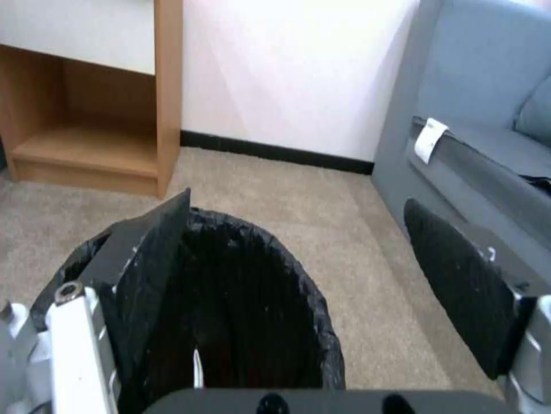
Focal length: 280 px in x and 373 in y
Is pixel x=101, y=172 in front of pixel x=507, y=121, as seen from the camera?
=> yes
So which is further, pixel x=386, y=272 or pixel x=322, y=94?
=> pixel x=322, y=94
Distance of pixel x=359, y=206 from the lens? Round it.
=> 41 inches
